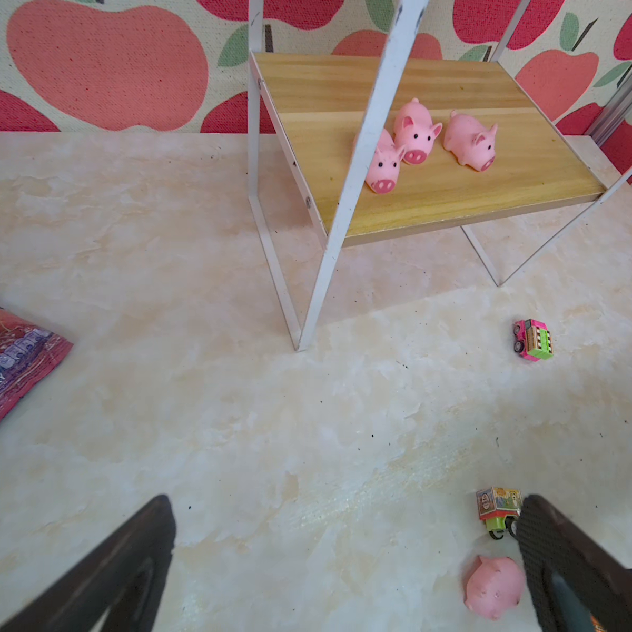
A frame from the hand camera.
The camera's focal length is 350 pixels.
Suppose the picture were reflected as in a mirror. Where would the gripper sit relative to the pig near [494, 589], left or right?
right
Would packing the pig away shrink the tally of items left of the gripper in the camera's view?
no
